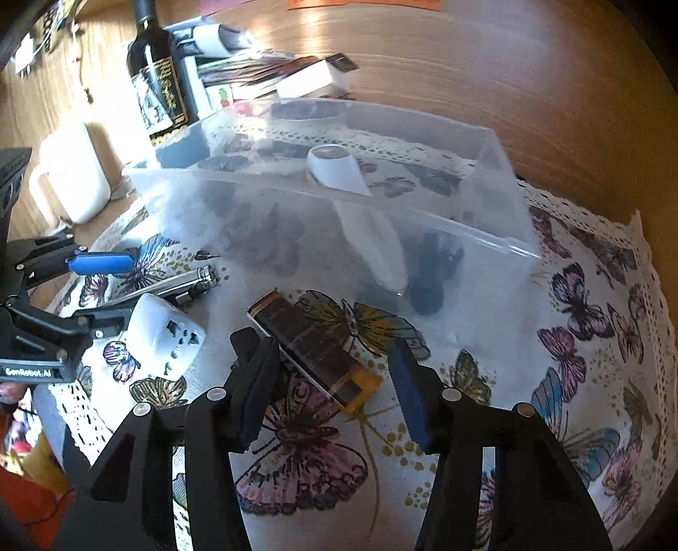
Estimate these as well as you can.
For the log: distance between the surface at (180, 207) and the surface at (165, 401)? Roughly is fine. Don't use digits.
Twelve centimetres
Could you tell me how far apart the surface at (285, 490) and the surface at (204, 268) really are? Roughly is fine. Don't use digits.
Fourteen centimetres
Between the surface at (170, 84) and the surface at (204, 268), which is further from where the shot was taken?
The surface at (170, 84)
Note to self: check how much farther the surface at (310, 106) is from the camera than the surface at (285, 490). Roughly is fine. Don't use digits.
Thirteen centimetres
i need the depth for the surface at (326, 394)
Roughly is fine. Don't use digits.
Eleven centimetres
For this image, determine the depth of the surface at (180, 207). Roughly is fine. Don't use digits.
Fourteen centimetres
